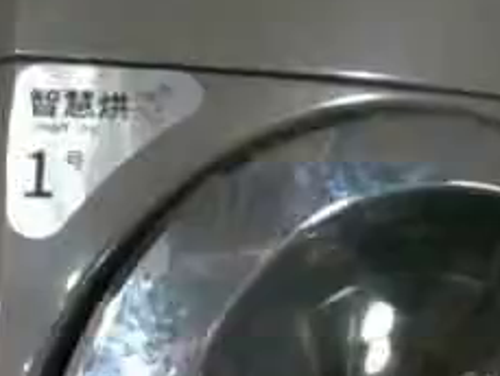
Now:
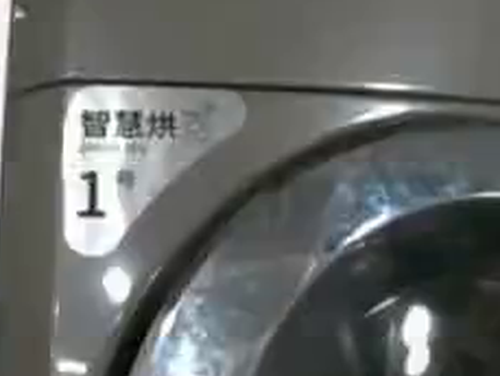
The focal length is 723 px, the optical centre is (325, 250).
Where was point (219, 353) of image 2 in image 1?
[168, 340]
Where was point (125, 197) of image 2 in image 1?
[73, 178]
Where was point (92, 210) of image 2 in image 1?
[39, 191]
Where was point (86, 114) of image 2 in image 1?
[35, 93]
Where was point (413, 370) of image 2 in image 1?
[373, 366]
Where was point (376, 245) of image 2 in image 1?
[334, 233]
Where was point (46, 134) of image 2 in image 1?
out of view
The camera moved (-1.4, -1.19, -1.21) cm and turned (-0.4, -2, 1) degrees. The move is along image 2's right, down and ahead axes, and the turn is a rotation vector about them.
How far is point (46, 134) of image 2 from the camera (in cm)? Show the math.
In image 1: out of view, so can't triangulate
Estimated depth ≈ 49.0 cm
